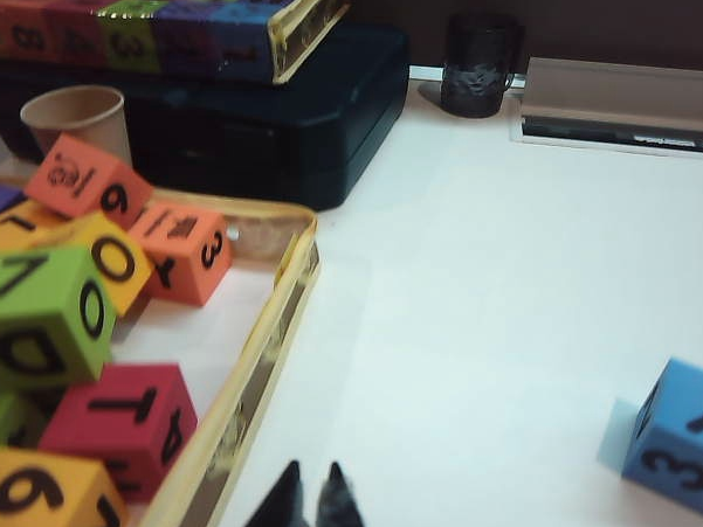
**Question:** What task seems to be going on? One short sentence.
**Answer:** The gripper seems to be sorting coloured blocks between the tray and the table.

**Question:** Work out how far the spot at (273, 70) is from the camera's viewpoint.
**Answer:** 46.1 centimeters

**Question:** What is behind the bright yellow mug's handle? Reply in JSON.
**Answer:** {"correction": "The mug at the back is dark, almost black, not bright yellow."}

**Question:** Is the spot at (425, 124) less than 40 centimeters out from the lens?
**Answer:** no

**Question:** For the spot at (394, 68) and the block tray at pixel (288, 295), which is farther from the camera?
**Answer:** the spot at (394, 68)

**Question:** please estimate depth for the spot at (60, 417)
**Answer:** 25.0 centimeters

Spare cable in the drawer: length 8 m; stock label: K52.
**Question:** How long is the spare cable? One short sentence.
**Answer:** The spare cable is 8 m long.

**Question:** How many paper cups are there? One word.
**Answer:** One

